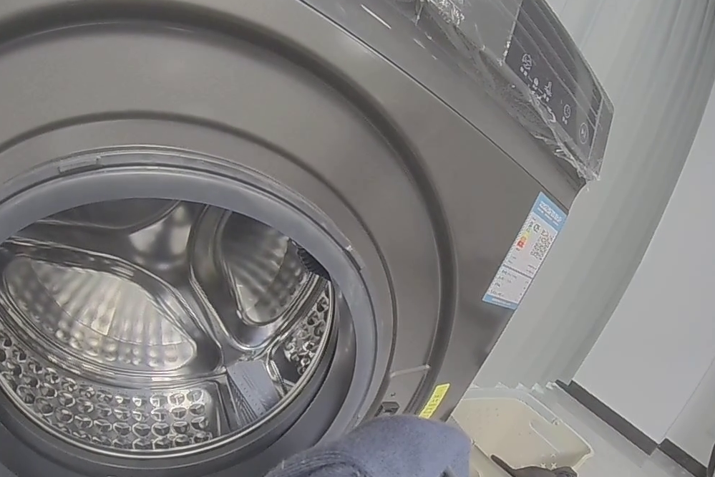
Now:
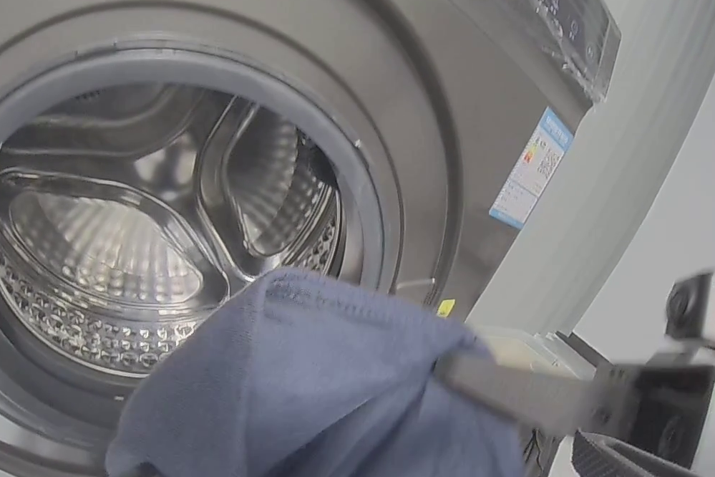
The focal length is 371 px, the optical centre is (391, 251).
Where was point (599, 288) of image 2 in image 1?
[597, 336]
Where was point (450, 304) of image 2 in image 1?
[444, 389]
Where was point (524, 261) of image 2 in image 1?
[522, 320]
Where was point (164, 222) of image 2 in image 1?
[158, 293]
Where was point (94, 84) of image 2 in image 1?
[79, 199]
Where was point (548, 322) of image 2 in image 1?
[547, 372]
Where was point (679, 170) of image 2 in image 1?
[673, 215]
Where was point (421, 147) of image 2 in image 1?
[413, 244]
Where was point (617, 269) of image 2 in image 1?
[615, 316]
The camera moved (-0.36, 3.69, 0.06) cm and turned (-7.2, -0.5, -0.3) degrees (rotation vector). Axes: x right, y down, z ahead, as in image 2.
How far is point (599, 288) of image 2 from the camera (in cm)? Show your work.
Same point in image 1: (597, 336)
Lens distortion: too large to triangulate
Estimated depth ≈ 220.0 cm
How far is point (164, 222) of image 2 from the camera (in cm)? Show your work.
Same point in image 1: (158, 293)
Lens distortion: too large to triangulate
Estimated depth ≈ 46.0 cm
